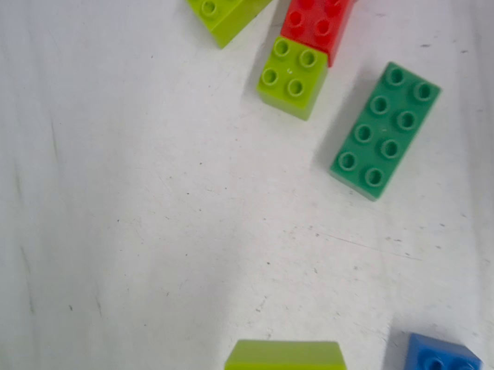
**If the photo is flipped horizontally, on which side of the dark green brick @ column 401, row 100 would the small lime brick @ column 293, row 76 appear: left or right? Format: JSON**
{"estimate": "right"}

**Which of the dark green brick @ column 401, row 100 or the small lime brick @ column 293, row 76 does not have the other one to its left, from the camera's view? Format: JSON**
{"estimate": "the small lime brick"}

